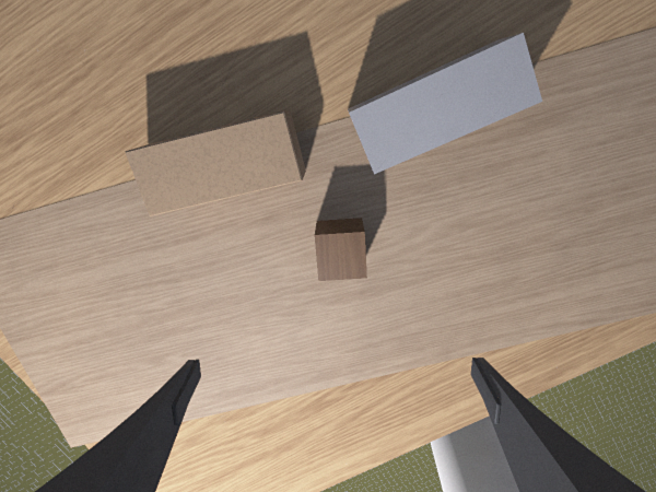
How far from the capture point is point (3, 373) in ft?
4.635

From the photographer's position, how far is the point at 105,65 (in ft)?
0.978

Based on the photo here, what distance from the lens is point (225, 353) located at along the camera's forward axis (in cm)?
37.1

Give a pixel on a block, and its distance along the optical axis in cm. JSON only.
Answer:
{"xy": [340, 249], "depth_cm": 30.2}

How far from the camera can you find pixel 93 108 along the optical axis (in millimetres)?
308

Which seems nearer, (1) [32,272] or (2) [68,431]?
(1) [32,272]

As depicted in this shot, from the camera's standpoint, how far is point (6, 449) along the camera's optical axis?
4.975 ft

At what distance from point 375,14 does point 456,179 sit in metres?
0.123

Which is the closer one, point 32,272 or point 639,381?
point 32,272

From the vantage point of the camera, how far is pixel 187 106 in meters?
0.306

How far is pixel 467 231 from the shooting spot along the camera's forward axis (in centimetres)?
33.1

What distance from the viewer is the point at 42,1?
286mm

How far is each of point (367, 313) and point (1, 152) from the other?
292 mm

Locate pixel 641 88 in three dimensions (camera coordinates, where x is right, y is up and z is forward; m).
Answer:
(0.209, 0.105, 0.295)

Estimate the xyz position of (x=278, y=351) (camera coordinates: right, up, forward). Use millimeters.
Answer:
(-41, -87, 369)

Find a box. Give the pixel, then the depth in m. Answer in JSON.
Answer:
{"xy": [218, 163], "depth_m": 0.282}

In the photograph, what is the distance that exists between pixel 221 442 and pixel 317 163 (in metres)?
0.265

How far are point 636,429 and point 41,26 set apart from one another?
1803mm

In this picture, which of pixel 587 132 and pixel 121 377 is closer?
pixel 587 132
